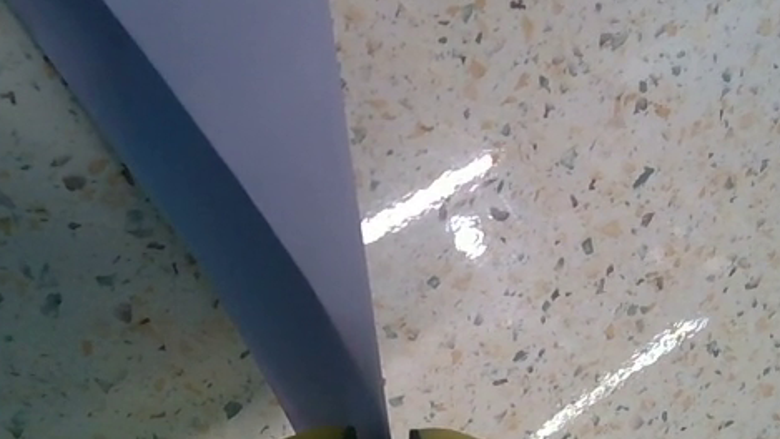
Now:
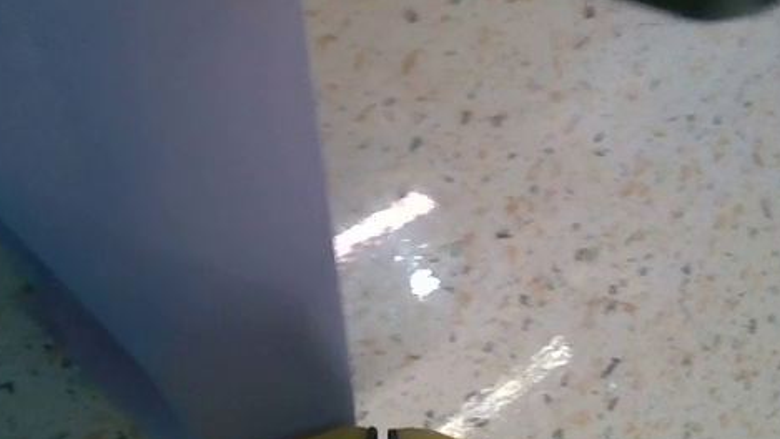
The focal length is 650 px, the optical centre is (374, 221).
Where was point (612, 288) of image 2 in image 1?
[642, 85]
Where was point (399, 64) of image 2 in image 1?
out of view
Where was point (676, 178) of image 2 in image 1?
out of view
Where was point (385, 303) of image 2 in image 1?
[392, 63]
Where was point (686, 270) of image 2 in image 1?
[725, 77]
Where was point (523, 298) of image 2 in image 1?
[542, 80]
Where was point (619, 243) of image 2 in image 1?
[648, 34]
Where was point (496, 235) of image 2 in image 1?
[510, 3]
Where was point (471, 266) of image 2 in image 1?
[484, 35]
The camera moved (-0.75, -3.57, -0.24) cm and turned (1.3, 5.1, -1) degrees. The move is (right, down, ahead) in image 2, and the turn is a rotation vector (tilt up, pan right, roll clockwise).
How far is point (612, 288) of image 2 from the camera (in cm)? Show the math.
Same point in image 1: (642, 85)
Lens distortion: small
Corrected for the turn = (642, 85) rotated by (-1.3, -5.1, 1) degrees = (578, 108)
Parallax in y = 108 - 288 = -180 px
Pixels from centre = 108 - 221 = -113 px
Depth = (focal length * move down - pixels from centre * move ahead) / parallax = (650 * (-3.57) - (-113) * (-0.24)) / (-180) = (-2320.5 - 27.12) / (-180) = -2347.62 / (-180) = 13.0 cm
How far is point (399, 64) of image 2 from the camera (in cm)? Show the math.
Same point in image 1: out of view, so can't triangulate
Depth: about 9.6 cm
